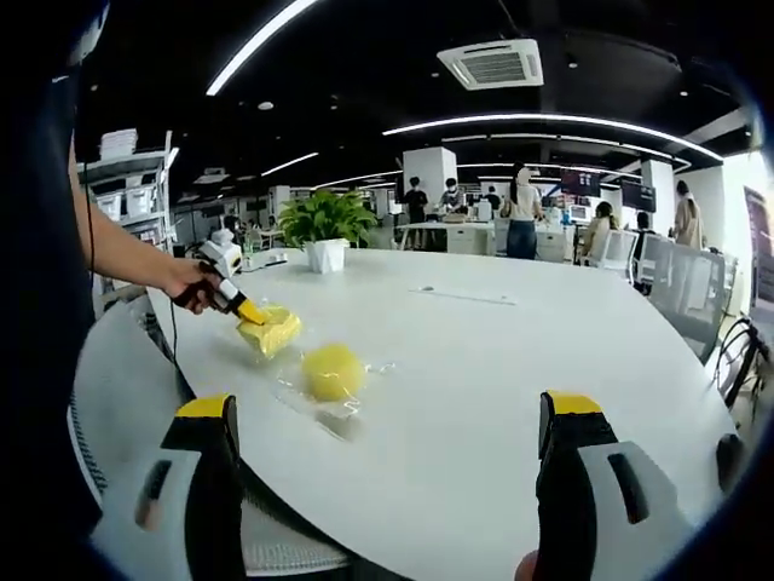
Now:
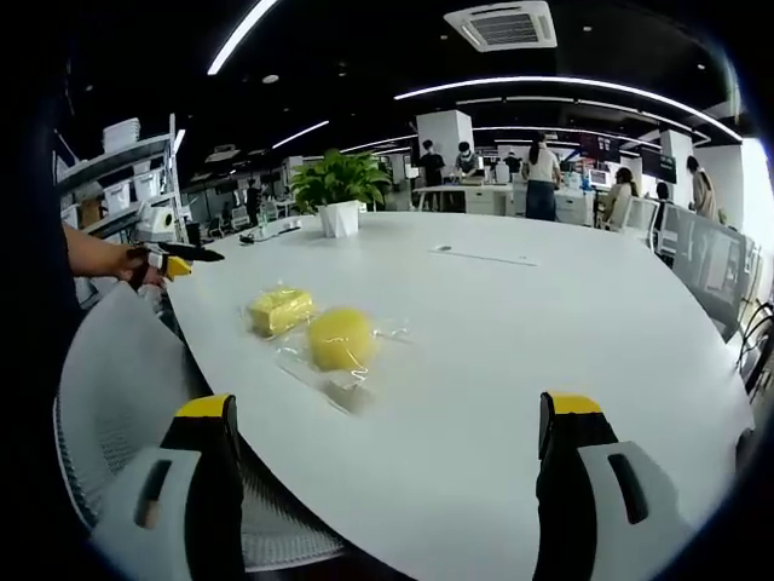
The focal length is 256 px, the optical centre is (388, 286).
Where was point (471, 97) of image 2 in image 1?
[456, 134]
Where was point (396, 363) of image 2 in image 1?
[385, 395]
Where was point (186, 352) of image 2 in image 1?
[178, 375]
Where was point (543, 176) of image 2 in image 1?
[524, 215]
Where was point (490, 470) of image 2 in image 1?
[475, 485]
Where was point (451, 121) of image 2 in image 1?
[436, 158]
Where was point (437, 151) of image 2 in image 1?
[421, 188]
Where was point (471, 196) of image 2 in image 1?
[452, 234]
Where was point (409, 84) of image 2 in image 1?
[397, 120]
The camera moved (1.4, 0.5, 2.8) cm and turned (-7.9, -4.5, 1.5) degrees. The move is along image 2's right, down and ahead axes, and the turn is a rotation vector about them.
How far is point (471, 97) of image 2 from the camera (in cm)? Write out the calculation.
In image 1: (456, 134)
Lens distortion: too large to triangulate
Estimated depth ~ 390.0 cm
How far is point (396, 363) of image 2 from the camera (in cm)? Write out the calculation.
In image 1: (385, 395)
Lens distortion: too large to triangulate
Estimated depth ~ 27.7 cm
